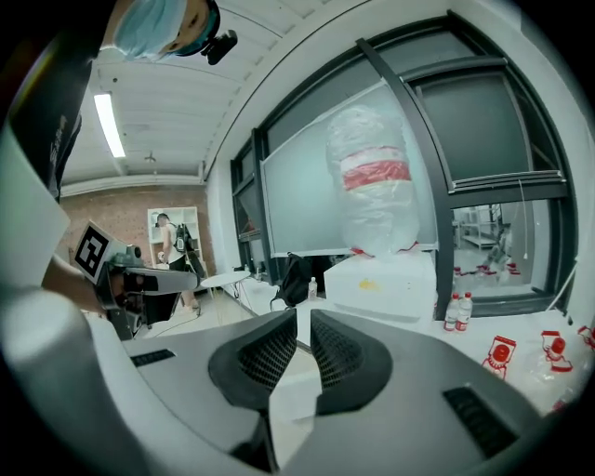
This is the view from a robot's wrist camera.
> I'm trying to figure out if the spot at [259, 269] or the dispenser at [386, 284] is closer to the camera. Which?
dispenser at [386, 284]
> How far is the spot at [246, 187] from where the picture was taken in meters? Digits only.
2.19
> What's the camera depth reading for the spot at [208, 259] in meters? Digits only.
3.10
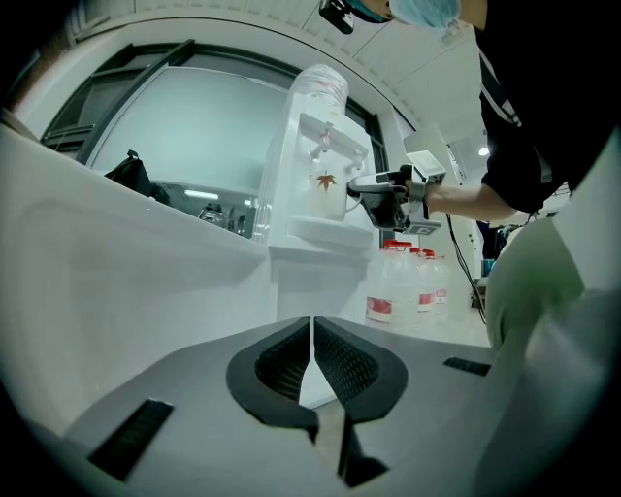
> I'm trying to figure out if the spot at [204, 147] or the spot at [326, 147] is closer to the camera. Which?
spot at [326, 147]
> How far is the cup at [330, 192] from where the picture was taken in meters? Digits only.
0.27
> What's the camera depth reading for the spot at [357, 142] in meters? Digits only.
0.40
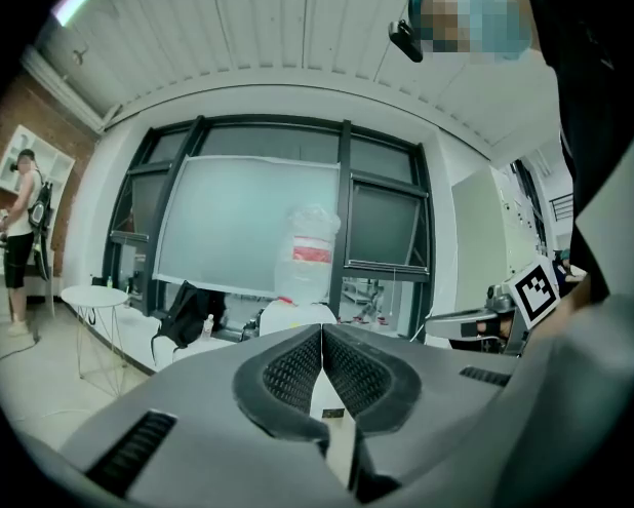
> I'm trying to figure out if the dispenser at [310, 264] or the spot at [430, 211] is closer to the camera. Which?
dispenser at [310, 264]
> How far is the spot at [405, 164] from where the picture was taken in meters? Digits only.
1.53
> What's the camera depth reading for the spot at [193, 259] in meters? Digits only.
1.22
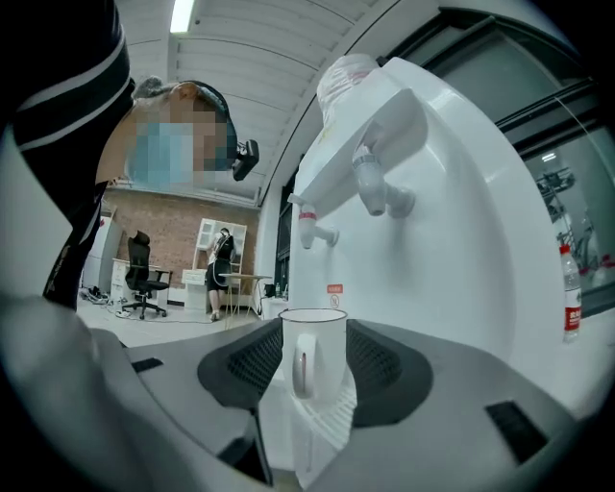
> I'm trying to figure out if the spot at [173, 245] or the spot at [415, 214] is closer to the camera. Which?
spot at [415, 214]
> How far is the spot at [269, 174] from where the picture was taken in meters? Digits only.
2.98
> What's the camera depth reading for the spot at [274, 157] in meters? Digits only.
2.61
